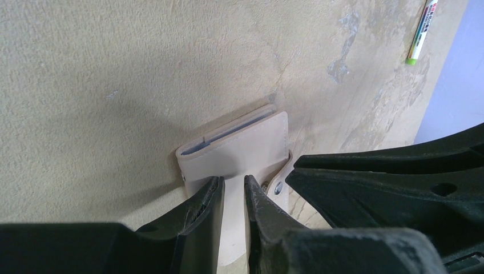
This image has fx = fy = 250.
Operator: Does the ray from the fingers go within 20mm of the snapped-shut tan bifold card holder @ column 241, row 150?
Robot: yep
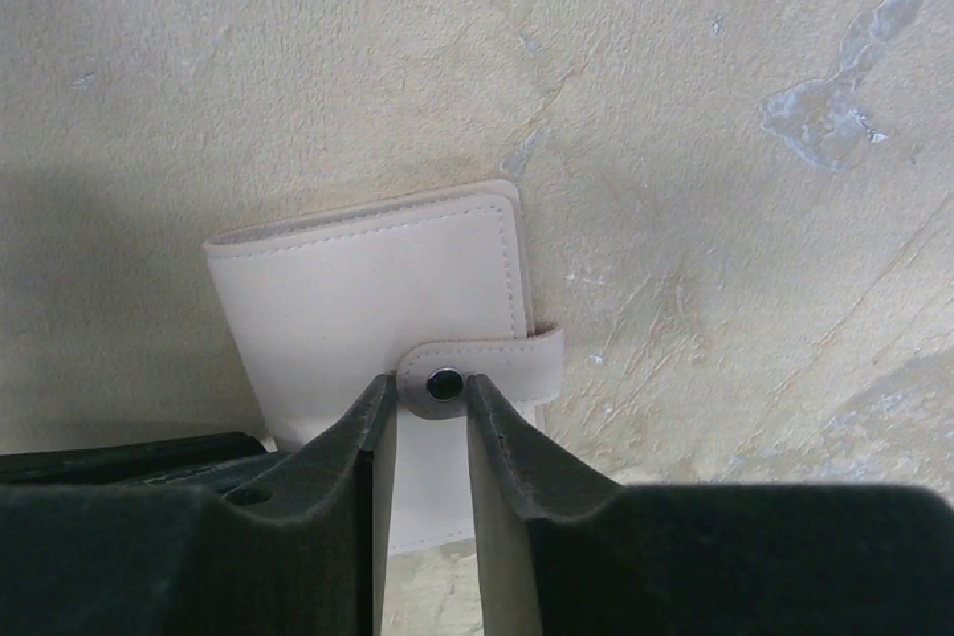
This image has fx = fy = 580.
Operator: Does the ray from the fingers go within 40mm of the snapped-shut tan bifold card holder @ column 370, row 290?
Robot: yep
